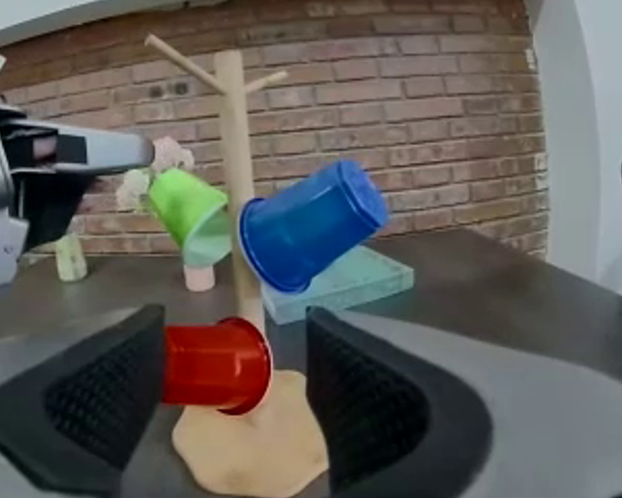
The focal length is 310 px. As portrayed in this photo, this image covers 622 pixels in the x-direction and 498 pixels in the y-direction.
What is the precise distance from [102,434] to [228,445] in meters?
0.23

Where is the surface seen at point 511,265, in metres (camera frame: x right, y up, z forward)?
(0.397, -0.049, 0.615)

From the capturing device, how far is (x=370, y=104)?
757 millimetres

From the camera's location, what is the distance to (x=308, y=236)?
7.30 inches

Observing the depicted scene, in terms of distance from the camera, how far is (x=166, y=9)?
0.59 metres

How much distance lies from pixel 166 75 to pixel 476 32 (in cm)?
89.2

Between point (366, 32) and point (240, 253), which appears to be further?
point (366, 32)

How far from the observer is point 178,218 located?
233mm

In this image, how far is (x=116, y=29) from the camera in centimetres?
58.8

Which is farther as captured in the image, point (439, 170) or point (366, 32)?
point (439, 170)

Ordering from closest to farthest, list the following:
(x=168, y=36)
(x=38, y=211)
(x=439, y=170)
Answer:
(x=38, y=211), (x=168, y=36), (x=439, y=170)

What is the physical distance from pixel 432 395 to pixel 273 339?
397 millimetres

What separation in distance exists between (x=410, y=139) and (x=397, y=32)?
0.957 ft

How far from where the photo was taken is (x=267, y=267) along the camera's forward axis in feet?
0.64

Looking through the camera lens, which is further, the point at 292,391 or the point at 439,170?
the point at 439,170

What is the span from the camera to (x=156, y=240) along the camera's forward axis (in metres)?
0.79

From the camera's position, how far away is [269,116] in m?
0.73

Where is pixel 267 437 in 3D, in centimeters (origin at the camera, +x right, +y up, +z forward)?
(-3.2, -17.3, 28.2)

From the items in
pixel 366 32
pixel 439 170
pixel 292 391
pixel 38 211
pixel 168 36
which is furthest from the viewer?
pixel 439 170

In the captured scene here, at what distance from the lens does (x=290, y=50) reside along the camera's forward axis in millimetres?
685

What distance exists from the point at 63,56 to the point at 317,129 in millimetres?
775

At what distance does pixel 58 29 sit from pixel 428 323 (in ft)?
3.75

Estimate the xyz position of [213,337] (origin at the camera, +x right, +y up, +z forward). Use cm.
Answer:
(-6.3, -6.2, 20.9)
